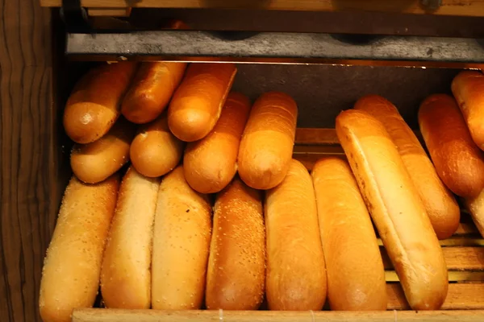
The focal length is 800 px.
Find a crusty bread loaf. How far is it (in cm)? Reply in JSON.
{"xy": [394, 209], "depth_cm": 95.9}
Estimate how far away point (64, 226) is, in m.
0.970
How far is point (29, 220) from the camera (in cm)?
96.7
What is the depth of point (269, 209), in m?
0.997
